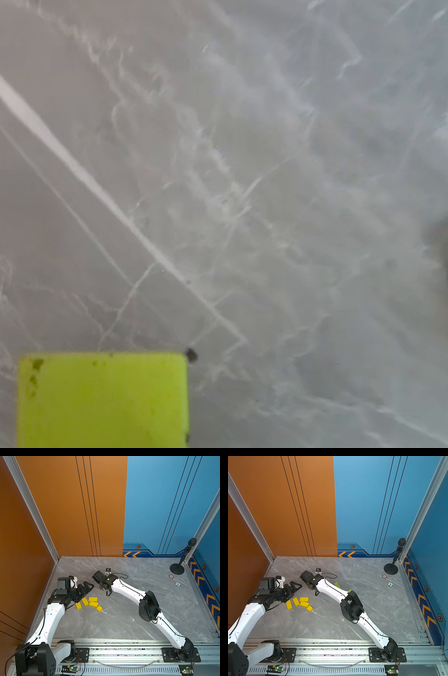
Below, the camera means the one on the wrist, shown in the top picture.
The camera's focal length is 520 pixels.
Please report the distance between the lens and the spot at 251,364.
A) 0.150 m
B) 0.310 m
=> A) 0.150 m
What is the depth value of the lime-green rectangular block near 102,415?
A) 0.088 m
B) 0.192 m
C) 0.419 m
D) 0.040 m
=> A) 0.088 m
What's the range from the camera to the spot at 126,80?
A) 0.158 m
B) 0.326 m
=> A) 0.158 m
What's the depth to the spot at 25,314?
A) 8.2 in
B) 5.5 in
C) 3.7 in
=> B) 5.5 in
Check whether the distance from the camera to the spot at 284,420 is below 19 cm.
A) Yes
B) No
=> A) Yes
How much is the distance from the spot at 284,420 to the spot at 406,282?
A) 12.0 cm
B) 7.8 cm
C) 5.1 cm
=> C) 5.1 cm
